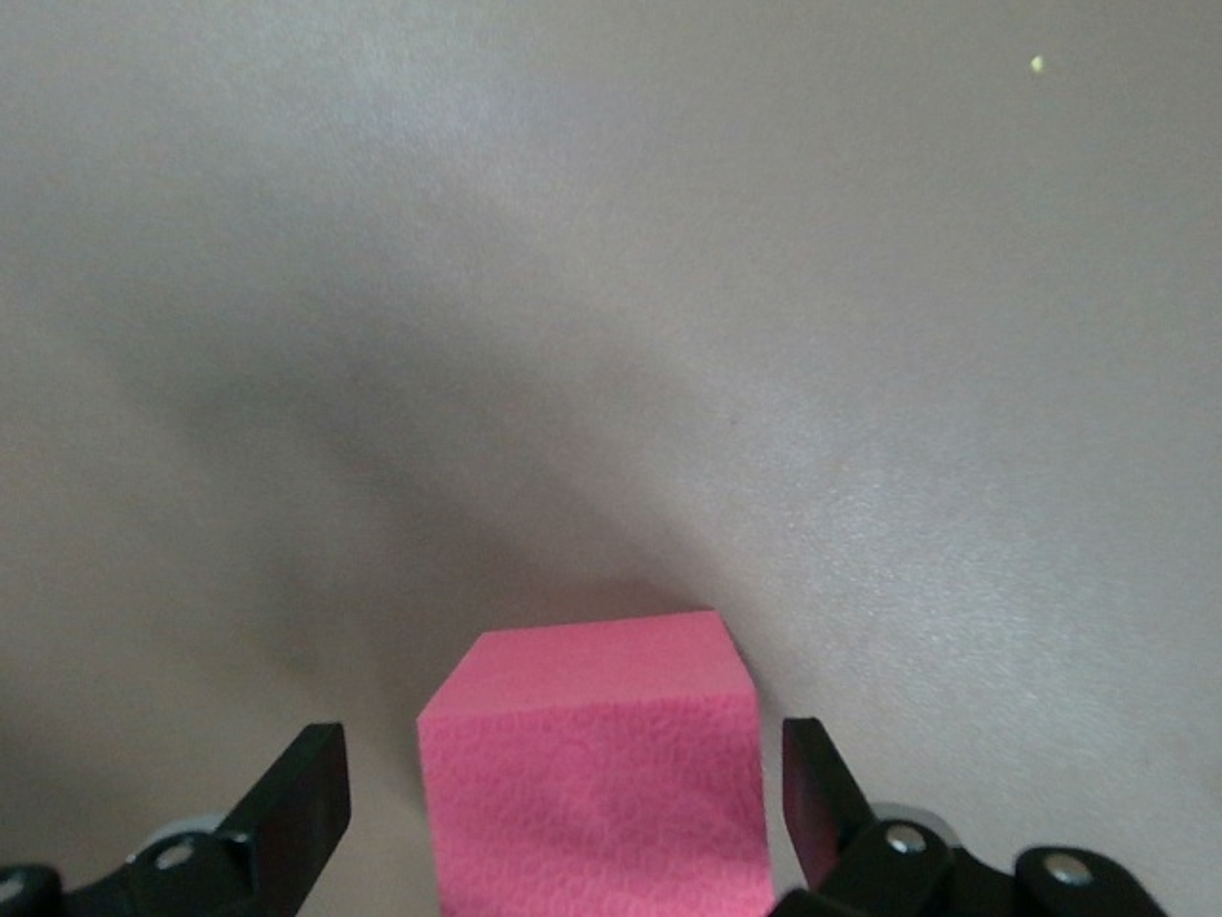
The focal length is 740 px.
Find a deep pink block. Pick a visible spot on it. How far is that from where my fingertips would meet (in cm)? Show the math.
Where the fingertips would meet: at (566, 730), depth ≈ 16.4 cm
Deep pink block: at (592, 749), depth ≈ 12.5 cm
Ahead = object depth - fingertip depth = 12.5 - 16.4 = -3.9 cm
Right of the fingertips ≈ 0.7 cm
Down from the fingertips ≈ -1.1 cm
Total distance = √(ahead² + right² + down²) = √((-3.9)² + 0.7² + (-1.1)²) = 4.1 cm
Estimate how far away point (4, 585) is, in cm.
19.0
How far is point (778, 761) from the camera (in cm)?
18.2
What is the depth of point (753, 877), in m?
0.124
